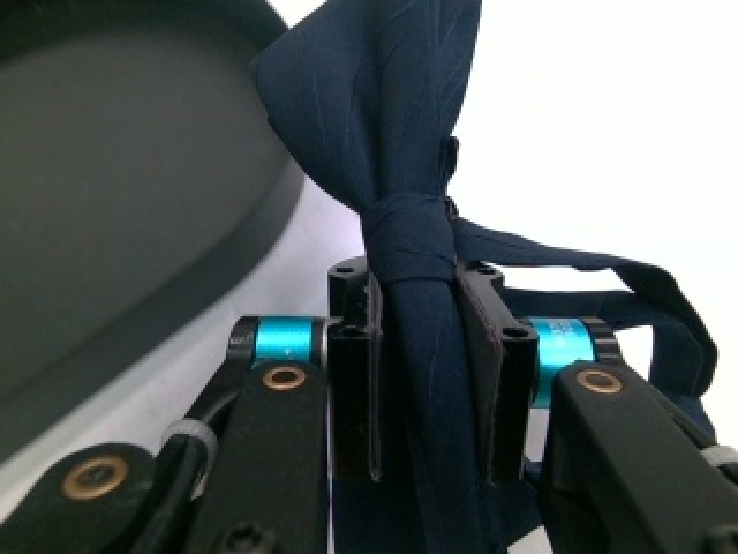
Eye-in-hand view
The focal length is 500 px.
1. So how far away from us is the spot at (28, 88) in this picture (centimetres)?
18.9cm
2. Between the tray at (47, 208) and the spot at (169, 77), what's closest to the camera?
The tray at (47, 208)
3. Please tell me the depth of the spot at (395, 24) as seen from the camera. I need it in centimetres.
8.1cm
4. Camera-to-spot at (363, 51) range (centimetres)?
8.2cm
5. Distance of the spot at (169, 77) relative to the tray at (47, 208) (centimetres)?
6.9cm
